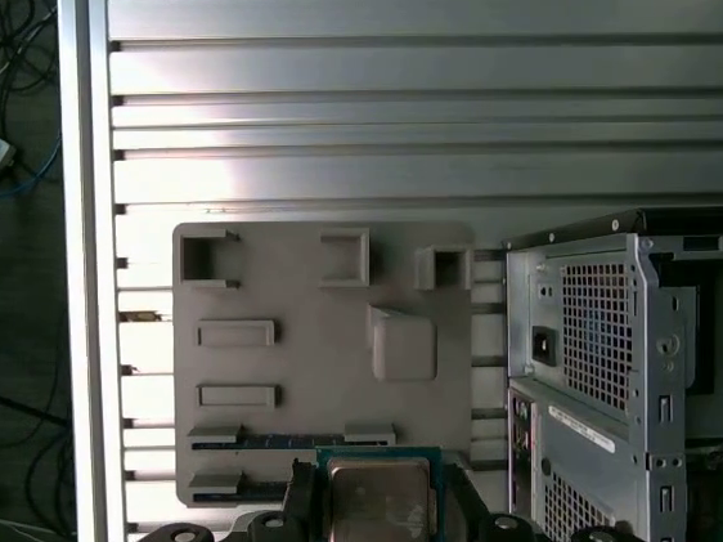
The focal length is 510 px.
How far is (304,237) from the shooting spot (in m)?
0.370

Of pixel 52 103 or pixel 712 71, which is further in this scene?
pixel 52 103

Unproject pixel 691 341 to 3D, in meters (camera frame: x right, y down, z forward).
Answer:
(0.138, 0.030, 0.214)

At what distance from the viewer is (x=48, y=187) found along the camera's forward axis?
118.2 cm

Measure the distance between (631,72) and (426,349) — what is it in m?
0.299

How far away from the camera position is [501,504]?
381 millimetres

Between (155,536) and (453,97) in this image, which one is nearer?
(155,536)

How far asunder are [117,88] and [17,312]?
1.049 metres

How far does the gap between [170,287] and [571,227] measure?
0.897 ft

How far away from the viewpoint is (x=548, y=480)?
30.6 centimetres

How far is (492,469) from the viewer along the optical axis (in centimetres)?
38.2

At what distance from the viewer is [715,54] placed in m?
0.396

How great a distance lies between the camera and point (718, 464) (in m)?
0.370

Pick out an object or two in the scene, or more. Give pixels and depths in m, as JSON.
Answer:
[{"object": "grey parts tray", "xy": [320, 272], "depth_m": 0.369}, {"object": "cpu", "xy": [380, 509], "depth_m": 0.147}]

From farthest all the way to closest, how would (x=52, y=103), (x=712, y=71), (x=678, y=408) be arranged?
(x=52, y=103), (x=712, y=71), (x=678, y=408)

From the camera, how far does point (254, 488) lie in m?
0.359

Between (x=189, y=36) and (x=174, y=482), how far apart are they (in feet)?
1.086

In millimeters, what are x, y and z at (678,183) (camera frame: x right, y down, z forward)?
(240, -66, 393)
